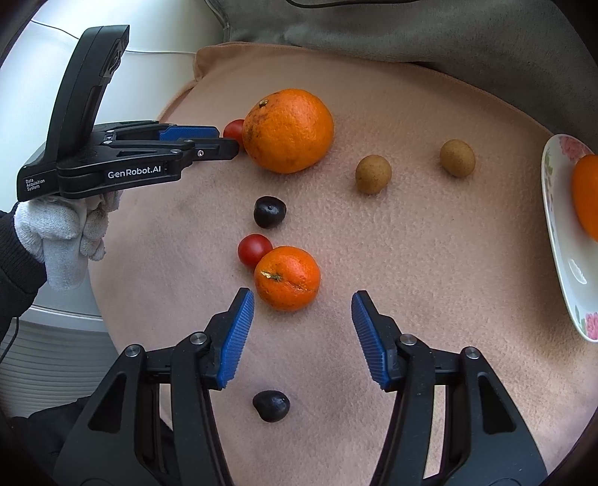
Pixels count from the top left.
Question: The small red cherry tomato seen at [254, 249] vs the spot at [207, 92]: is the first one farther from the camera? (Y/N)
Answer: N

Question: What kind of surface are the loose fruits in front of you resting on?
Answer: A tan, fabric-like covering

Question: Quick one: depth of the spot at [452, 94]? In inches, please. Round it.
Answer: ~6 inches

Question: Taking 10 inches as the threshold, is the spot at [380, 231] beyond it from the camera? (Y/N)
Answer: N

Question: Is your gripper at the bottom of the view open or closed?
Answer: Your gripper is open, with a wide gap between its two jaws.

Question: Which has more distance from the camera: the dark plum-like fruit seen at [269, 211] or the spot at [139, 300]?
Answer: the spot at [139, 300]

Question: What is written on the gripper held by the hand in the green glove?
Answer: The glove is light grey, not green; the gripper reads "GenRobot.AI".

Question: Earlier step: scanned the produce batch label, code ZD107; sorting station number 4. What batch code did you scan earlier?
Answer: ZD107

